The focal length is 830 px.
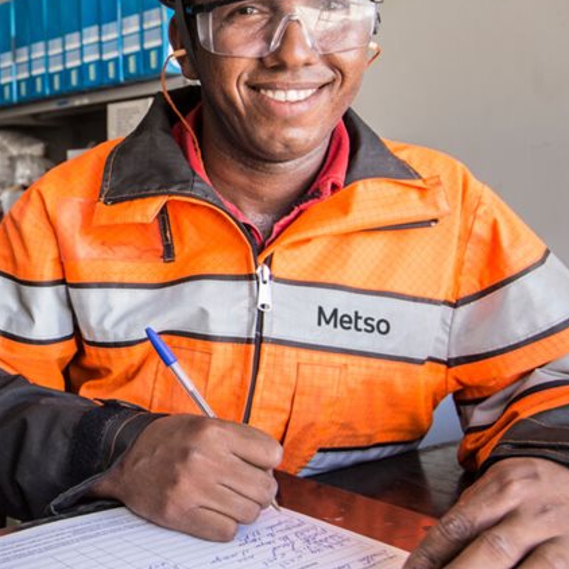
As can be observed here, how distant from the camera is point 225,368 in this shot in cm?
120

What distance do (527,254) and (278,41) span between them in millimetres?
465

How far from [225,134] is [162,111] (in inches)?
5.3

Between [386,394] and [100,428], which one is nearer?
[100,428]

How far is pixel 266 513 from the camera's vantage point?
88 centimetres

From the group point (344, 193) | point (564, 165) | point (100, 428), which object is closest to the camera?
point (100, 428)

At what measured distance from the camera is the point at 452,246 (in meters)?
1.25

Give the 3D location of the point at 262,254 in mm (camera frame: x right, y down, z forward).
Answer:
(-32, -44, 1186)

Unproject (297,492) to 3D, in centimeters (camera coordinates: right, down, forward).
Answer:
(1, 23, 95)

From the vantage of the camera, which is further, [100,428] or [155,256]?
[155,256]

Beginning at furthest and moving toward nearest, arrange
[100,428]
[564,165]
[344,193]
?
1. [564,165]
2. [344,193]
3. [100,428]

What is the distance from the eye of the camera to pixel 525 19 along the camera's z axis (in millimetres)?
2079

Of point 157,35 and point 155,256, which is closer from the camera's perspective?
point 155,256

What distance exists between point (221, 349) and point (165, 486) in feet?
1.25

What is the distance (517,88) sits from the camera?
6.93ft

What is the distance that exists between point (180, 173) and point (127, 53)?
4.02 ft

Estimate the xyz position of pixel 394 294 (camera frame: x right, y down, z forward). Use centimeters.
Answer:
(16, 1, 125)

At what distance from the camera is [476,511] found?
743 millimetres

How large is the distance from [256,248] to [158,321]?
18 cm

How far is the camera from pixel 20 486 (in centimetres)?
101

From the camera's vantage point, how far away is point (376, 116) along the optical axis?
2.48 metres

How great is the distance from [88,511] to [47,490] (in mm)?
147

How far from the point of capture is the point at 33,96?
267 centimetres
